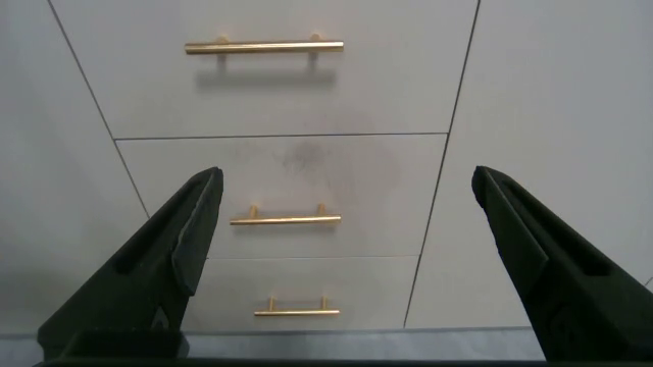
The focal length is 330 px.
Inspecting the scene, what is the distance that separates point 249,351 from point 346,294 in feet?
1.03

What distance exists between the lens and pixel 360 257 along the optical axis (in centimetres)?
52.9

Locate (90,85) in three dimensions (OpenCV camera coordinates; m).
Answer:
(-0.243, -0.102, 0.341)

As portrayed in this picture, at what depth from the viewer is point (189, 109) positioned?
14.21 inches

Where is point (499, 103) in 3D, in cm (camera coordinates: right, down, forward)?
(19.2, -9.0, 36.8)

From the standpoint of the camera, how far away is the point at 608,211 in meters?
0.49

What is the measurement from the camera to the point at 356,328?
0.68m

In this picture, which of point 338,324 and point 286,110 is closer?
point 286,110

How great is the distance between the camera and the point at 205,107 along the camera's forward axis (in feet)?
1.18

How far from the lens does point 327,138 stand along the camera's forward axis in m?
0.39

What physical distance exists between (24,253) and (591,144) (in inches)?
32.09

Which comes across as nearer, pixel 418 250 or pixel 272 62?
pixel 272 62

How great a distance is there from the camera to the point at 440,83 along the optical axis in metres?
0.35

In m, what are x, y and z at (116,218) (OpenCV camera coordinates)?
(-0.291, 0.048, 0.462)

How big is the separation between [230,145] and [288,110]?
0.08m

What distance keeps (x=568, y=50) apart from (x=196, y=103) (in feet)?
1.27

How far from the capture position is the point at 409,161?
1.356 ft

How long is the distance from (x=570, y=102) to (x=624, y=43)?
67 millimetres

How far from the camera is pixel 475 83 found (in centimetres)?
35.2

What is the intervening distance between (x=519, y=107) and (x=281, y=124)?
0.27 metres

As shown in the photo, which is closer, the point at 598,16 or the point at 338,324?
the point at 598,16
